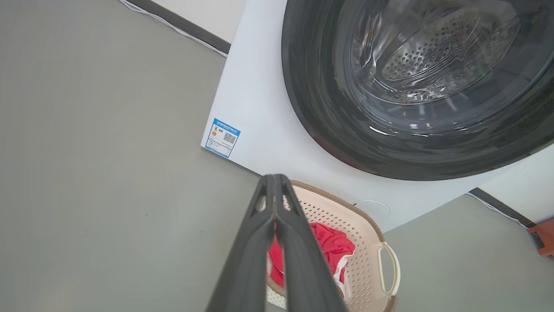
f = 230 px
pixel (x=245, y=150) or pixel (x=189, y=228) in front: Pixel (x=189, y=228).
pixel (x=456, y=187) depth value: 51.2 cm.
depth reading for pixel (x=501, y=216): 109.4 cm.
estimated depth of pixel (x=459, y=184): 50.2 cm.
pixel (x=456, y=187) to pixel (x=189, y=228) straight line: 60.3 cm.
distance from camera to pixel (x=66, y=295): 35.6 cm.
estimated depth of pixel (x=343, y=204): 53.9 cm.
real distance pixel (x=245, y=150) to pixel (x=66, y=295): 42.1 cm.
